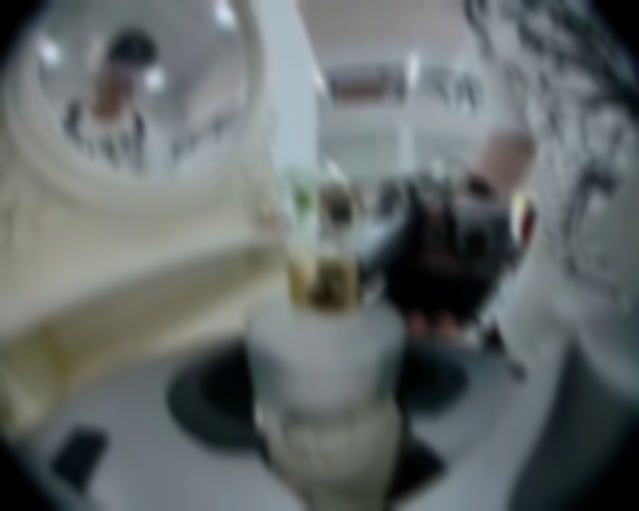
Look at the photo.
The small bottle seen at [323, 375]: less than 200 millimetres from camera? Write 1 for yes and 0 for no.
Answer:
1
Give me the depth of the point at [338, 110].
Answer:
2296 millimetres
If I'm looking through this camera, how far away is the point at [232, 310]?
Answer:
192 millimetres
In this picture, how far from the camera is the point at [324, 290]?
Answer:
81 millimetres
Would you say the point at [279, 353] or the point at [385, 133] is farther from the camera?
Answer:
the point at [385, 133]
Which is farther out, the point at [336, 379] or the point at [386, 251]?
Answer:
the point at [386, 251]
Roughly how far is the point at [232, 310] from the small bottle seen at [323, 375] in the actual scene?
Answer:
173 millimetres
